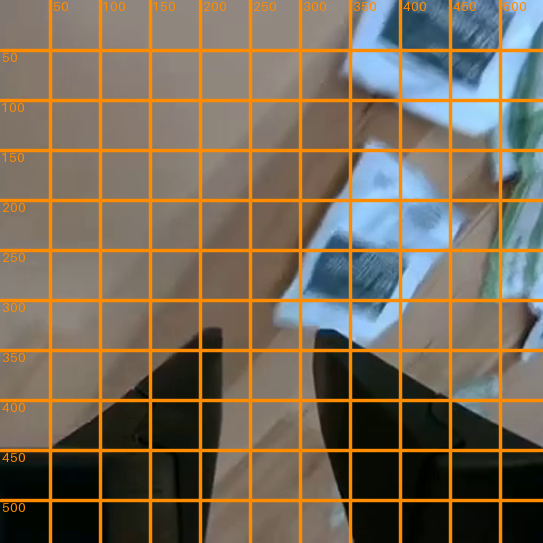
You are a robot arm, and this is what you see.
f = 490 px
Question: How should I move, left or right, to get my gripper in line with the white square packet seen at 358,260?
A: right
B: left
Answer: A

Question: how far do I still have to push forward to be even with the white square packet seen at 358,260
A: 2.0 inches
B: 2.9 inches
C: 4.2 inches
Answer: A

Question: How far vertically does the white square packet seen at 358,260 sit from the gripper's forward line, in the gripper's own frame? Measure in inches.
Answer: Up by 0.3 inches

